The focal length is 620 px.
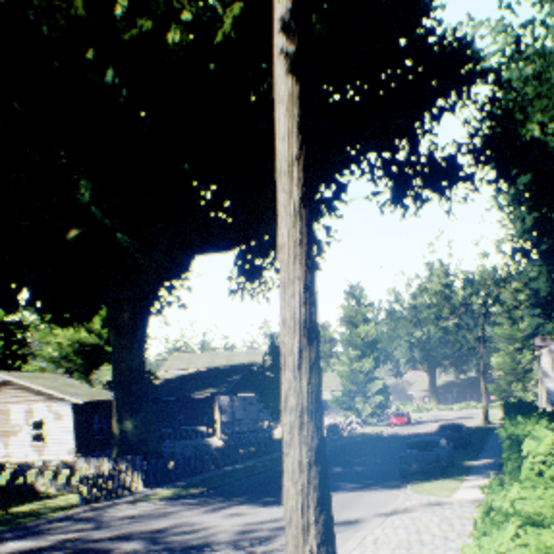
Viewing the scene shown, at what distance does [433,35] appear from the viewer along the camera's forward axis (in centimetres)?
3295

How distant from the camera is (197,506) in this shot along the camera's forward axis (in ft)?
71.6

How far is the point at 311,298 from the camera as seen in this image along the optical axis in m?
9.99

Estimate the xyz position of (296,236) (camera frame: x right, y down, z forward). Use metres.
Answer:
(0.36, -0.57, 10.17)

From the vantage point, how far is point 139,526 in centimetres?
1900

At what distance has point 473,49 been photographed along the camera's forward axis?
98.1ft

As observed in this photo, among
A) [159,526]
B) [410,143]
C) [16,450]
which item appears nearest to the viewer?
[159,526]

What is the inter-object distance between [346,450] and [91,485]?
19709 millimetres

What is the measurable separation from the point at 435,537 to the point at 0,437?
118 ft

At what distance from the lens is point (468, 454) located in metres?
30.9

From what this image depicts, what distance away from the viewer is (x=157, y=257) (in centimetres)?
2478

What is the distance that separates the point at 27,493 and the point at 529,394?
182 feet

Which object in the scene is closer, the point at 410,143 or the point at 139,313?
the point at 139,313

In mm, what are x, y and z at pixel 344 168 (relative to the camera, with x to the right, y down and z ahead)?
(3621, -5211, 32909)

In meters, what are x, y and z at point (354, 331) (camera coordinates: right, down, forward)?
(8.40, 6.02, 65.58)

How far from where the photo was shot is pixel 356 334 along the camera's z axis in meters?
66.0

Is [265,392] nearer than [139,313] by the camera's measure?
No

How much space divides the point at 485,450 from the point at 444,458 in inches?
382

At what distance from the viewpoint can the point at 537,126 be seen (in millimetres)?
36753

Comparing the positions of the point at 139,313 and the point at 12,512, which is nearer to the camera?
the point at 12,512

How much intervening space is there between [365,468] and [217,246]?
1389 cm

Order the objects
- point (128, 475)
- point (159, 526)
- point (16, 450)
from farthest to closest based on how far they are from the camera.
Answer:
point (16, 450)
point (128, 475)
point (159, 526)

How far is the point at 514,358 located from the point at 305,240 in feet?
216
